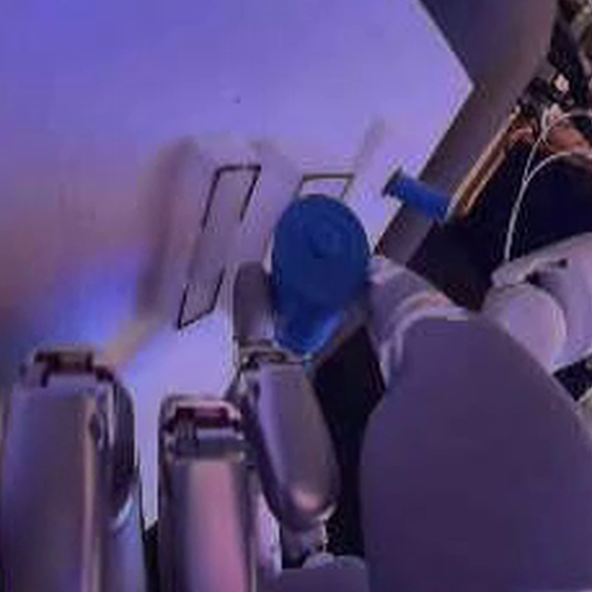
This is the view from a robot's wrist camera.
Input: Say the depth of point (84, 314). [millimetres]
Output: 97
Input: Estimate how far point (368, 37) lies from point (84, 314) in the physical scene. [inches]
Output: 5
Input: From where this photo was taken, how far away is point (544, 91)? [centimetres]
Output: 58
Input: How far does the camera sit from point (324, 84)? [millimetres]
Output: 126
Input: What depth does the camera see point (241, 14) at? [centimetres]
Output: 8
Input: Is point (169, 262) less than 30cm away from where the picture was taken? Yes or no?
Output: yes
